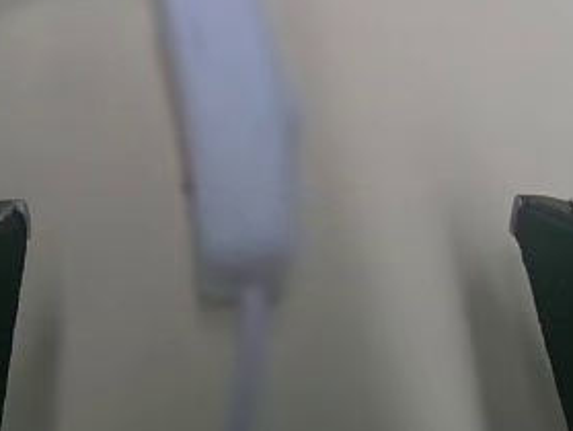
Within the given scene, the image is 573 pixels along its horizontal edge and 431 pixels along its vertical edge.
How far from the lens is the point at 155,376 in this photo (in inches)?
4.84

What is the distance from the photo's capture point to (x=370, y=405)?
12.1cm

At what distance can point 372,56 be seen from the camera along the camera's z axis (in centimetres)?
14.0

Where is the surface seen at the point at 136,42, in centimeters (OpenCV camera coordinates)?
(-2.7, -3.1, 14.3)

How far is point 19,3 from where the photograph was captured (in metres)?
0.150

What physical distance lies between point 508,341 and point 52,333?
6.9cm

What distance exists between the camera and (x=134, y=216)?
0.132 meters

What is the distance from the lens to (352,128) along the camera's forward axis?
0.446ft

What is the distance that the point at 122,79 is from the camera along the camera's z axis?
0.463 ft

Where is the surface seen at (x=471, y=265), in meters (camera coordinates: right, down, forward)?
(0.028, 0.008, 0.128)

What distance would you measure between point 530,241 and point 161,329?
55 millimetres

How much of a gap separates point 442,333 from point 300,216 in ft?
0.091

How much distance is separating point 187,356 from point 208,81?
0.047 metres

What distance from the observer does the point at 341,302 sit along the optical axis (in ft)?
0.416

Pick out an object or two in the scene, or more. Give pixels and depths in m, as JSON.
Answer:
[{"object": "switch", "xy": [231, 118], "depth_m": 0.136}]
